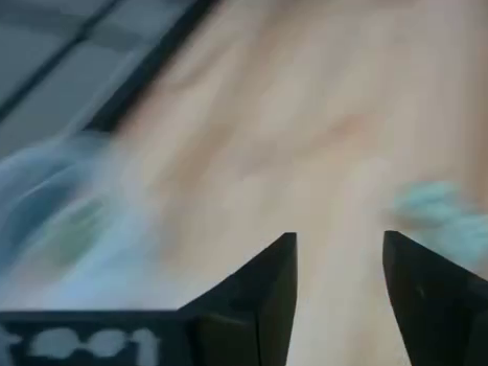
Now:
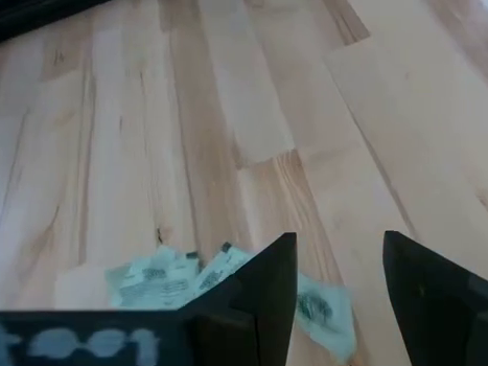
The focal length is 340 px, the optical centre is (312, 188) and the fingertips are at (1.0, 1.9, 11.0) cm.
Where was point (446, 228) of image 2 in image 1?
out of view
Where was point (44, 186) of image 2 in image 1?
[350, 90]
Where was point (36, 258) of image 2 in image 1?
[336, 138]
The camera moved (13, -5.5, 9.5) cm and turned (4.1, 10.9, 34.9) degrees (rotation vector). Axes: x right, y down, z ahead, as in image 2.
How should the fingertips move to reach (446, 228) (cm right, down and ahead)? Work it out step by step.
Same point in image 1: out of view, so can't triangulate
Depth ≈ 18.5 cm
Right of the camera = (x − centre x) × depth ÷ focal length = (446 − 312) × 18.5 ÷ 340 = 7.3 cm
Down from the camera = (y − centre y) × depth ÷ focal length = (228 − 188) × 18.5 ÷ 340 = 2.2 cm
From the fingertips = (right, down, depth) − fingertips = (7.3, 2.2, 18.5) − (1.0, 1.9, 11.0) = (6.3, 0.3, 7.5) cm
Would the fingertips close on that exact spot? no
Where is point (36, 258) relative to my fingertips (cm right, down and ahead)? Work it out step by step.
Same point in image 1: (336, 138)
Lens distortion: small
With the camera's turn undone = (336, 138) rotated by (-4.1, -10.9, -34.9) degrees = (249, 175)
Parallax in x = 249 − 36 = 213 px
Pixels from centre = 249 − 312 = -63 px
Depth = (focal length × move right − pixels from centre × move ahead) ÷ parallax = (340 × 13 − (-63) × 9.5) ÷ 213 = (4420 − (-598.5)) ÷ 213 = 5018.5 ÷ 213 = 23.6 cm
Right of the camera ≈ -19.5 cm
Down from the camera ≈ 4.9 cm
From the fingertips = (right, down, depth) − fingertips = (-19.5, 4.9, 23.6) − (1.0, 1.9, 11.0) = (-20.5, 3.0, 12.6) cm
Would the fingertips close on that exact spot? no
